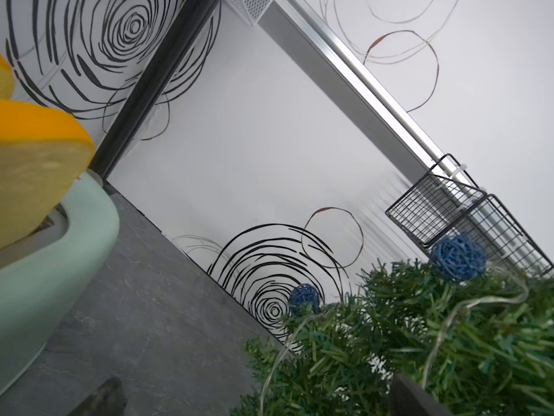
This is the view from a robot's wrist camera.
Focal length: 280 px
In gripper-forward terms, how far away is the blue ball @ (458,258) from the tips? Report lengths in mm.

Roughly 93 millimeters.

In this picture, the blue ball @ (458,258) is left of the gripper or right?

Right.

